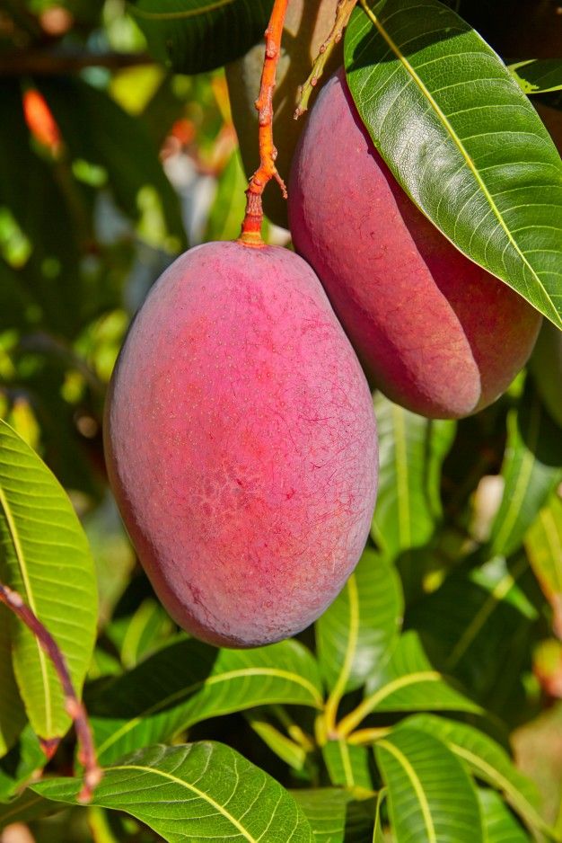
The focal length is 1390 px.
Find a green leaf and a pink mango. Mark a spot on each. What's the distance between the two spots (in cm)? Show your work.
Green leaf: at (197, 690), depth ≈ 52.4 cm
Pink mango: at (241, 444), depth ≈ 41.2 cm
Gap in the image plane ≈ 9.6 cm
Depth gap = 52.4 − 41.2 = 11.2 cm
Straight-line distance = √(gap in the image plane² + depth gap²) = √(9.6² + 11.2²) = 14.8 cm
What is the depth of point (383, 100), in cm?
42.4
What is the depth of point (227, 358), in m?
0.415
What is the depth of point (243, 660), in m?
0.532
